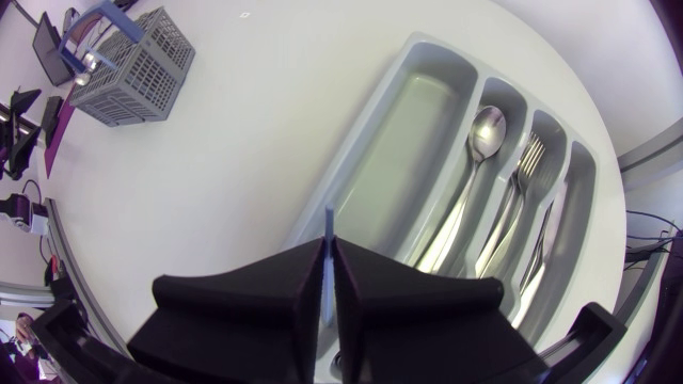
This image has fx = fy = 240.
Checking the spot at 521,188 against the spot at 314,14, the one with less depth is the spot at 521,188.
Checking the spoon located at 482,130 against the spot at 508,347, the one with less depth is the spot at 508,347.
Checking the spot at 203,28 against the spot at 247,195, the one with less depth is the spot at 247,195.
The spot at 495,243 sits 20.4cm from the camera.
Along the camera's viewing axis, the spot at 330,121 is 26.6cm out.
